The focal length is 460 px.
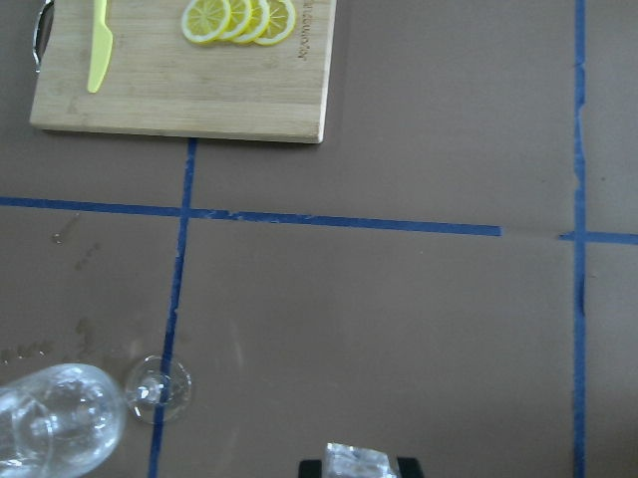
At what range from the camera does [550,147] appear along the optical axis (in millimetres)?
452

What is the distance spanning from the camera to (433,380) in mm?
427

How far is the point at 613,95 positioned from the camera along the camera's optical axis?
45.4cm

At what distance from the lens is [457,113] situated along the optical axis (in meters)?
0.467

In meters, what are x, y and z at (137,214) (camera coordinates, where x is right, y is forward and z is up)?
(-0.192, 0.483, 0.024)

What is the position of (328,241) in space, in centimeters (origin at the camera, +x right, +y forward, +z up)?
(0.9, 45.9, -0.4)

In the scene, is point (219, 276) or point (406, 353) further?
point (219, 276)

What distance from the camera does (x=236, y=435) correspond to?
1.430 feet

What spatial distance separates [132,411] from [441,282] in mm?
326

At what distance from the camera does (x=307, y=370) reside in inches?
17.29

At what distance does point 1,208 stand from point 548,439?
59.8 cm

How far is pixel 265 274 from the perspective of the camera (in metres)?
0.459

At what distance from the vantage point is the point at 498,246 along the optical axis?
0.441m

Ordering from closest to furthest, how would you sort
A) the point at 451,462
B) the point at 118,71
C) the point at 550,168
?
the point at 451,462, the point at 550,168, the point at 118,71

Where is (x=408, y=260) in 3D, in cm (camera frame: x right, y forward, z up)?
(8.7, 44.8, -2.3)

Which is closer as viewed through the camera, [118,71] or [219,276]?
[219,276]

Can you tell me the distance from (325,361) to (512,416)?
17.6 centimetres

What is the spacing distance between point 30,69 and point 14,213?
16.5 centimetres

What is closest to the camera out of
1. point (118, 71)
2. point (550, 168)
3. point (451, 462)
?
point (451, 462)

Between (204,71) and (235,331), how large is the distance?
0.273 meters

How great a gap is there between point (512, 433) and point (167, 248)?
0.374 m

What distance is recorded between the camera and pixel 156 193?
486 millimetres
